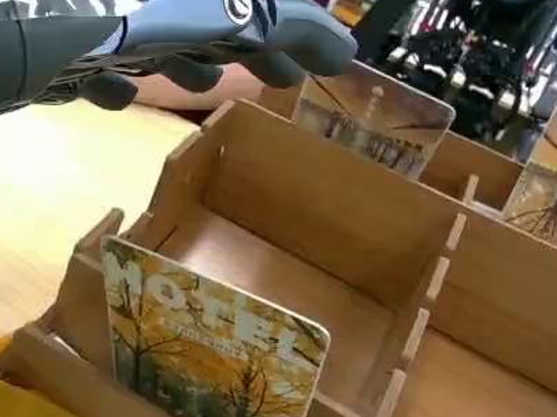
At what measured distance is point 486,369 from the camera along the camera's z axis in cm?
23.5

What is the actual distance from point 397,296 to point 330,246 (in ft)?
0.108

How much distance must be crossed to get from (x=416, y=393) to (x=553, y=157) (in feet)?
0.330

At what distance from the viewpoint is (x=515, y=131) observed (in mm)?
1964

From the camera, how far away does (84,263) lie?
0.549ft

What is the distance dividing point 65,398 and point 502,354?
16.5 cm

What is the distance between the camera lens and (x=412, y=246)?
23.4 centimetres

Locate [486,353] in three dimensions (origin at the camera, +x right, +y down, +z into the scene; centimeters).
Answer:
(8.0, 5.6, 23.8)

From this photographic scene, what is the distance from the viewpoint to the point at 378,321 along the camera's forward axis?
0.240 meters

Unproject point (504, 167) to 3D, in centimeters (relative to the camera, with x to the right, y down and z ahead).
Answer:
(8.7, -1.6, 24.1)

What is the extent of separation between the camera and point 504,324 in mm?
231

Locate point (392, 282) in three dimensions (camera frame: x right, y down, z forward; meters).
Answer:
(0.044, 0.030, 0.241)

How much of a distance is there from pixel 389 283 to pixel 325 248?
0.029 meters

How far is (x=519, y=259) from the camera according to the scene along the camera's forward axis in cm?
22.2

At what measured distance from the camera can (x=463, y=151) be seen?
242mm

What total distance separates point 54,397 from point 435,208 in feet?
0.487

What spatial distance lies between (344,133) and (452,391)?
0.340ft

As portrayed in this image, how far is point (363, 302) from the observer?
0.244 m
